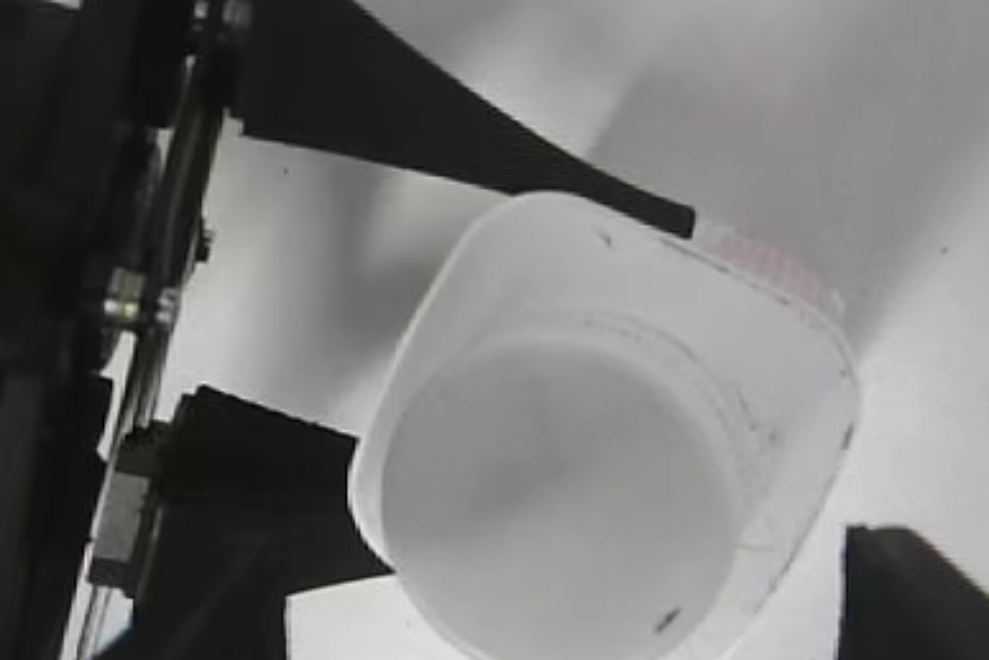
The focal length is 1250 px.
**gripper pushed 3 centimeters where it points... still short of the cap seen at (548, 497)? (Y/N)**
N.

